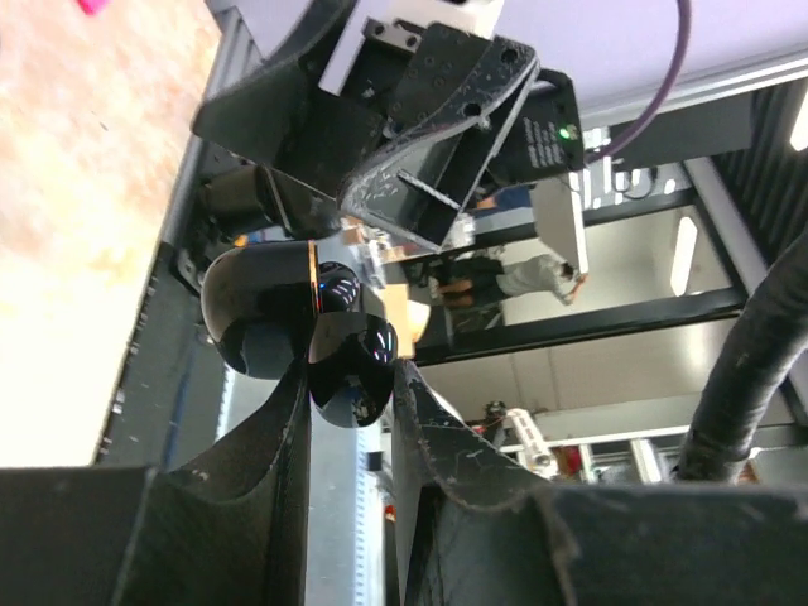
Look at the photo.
Would the small black curved earbud @ (355, 340) go between two walls 5 cm apart? Yes
Looking at this photo, what's the depth of the small black curved earbud @ (355, 340)? 13 cm
Determine the length of the small black curved earbud @ (355, 340). 3 cm
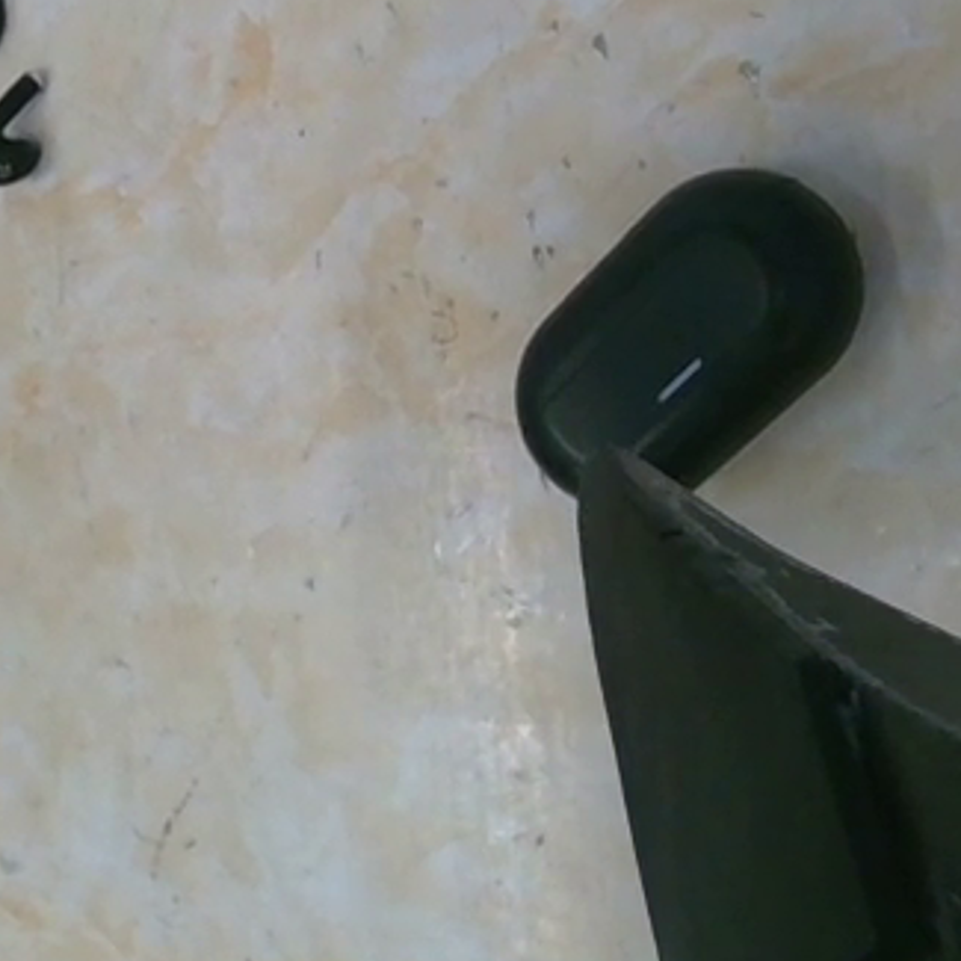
Would the black roundish charging case go between two walls 8.5 cm apart? Yes
Looking at this photo, what's the depth of the black roundish charging case? 21 cm
Determine the length of the black roundish charging case. 7 cm
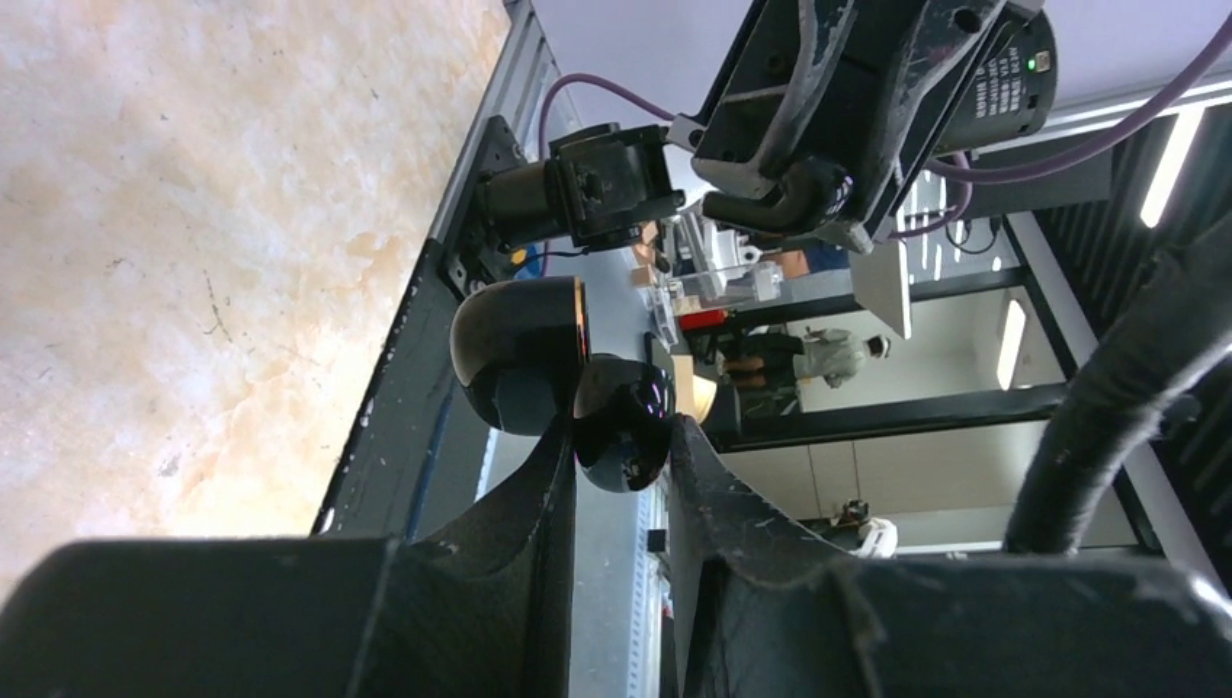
Looking at this photo, what's the depth of the small black curved earbud @ (626, 391)? 13 cm
